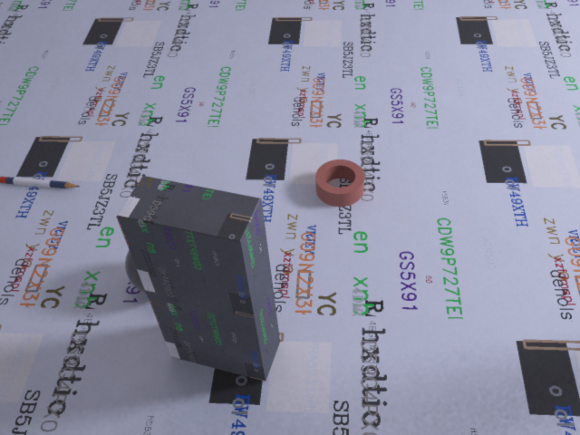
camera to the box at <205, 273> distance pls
~42.7 cm
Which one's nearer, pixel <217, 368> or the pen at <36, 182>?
pixel <217, 368>
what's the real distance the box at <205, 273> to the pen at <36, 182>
~34.4 cm
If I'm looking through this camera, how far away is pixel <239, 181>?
~68.0 cm
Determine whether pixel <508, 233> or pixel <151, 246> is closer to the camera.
pixel <151, 246>
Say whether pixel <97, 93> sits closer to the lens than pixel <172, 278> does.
nope
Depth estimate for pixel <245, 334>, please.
~47.5 cm
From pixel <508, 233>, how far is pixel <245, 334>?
~29.1 cm
